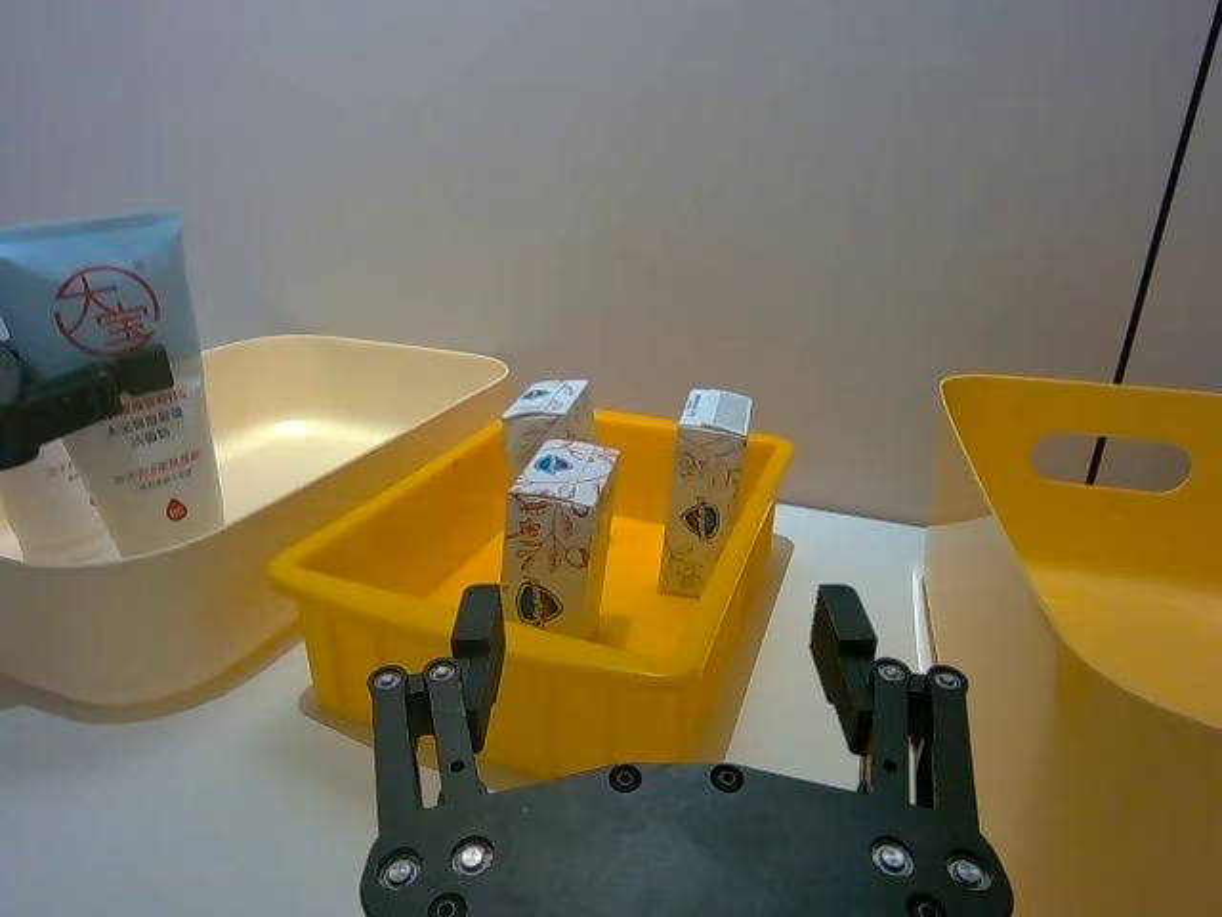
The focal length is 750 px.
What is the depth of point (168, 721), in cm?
31.6
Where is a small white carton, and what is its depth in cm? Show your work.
Pixel: (711, 453)
Edges: (692, 594), (718, 389)
Apparent span = √((718 − 692)² + (594 − 389)²) = 207 px
Physical span ≈ 11.1 cm
Distance = focal length × physical span / apparent span = 750 × 11.1 / 207 = 40.2 cm
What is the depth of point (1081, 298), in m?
0.424
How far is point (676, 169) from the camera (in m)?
0.476
